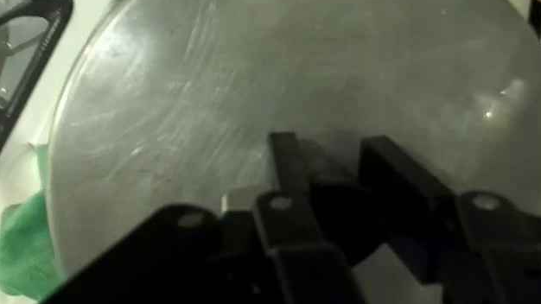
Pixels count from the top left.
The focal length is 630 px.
**Question:** Let me know the depth of the point at (x=72, y=173).
**Answer:** Maybe 6.6 inches.

**Question:** Looking at this photo, what's the depth of the point at (x=232, y=104)?
**Answer:** It's 6.8 inches away.

**Question:** Is the point at (x=437, y=41) less than 17 inches away from where the picture was taken?
**Answer:** Yes.

